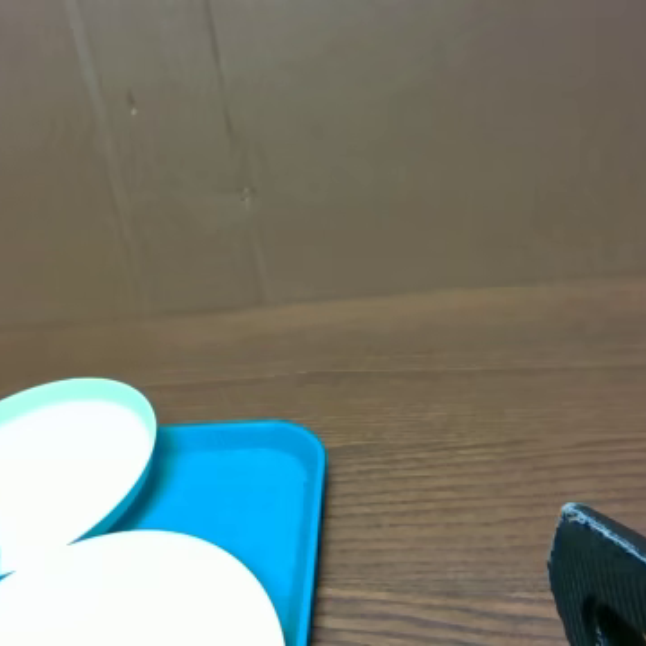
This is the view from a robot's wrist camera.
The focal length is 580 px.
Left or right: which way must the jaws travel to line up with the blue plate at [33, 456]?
Left, I think.
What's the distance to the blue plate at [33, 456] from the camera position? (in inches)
About 17.6 inches.
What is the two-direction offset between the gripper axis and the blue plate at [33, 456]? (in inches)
It's 7.2 inches left and 8.2 inches down in the gripper's frame.
